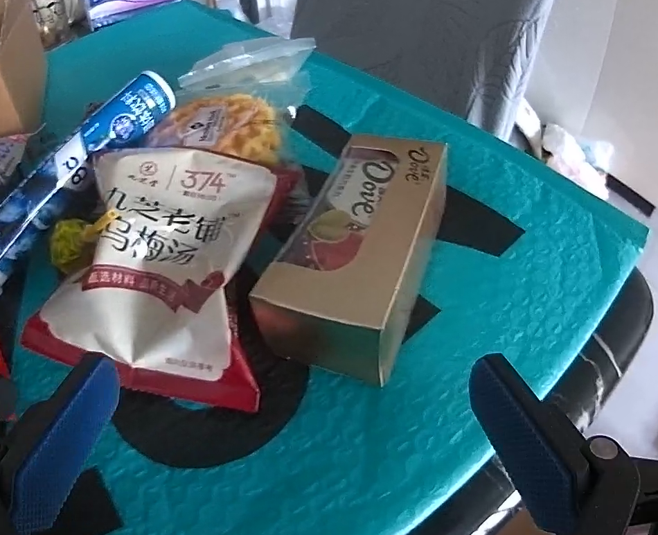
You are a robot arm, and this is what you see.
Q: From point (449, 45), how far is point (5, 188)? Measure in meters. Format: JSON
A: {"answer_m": 0.438}
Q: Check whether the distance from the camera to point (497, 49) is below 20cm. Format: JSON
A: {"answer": false}
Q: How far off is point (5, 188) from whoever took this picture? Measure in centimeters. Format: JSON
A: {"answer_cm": 16.9}
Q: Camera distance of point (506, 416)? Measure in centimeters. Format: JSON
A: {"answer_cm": 9.0}
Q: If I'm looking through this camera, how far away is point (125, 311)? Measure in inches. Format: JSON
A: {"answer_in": 5.6}
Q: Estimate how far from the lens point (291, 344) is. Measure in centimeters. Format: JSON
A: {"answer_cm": 14.4}
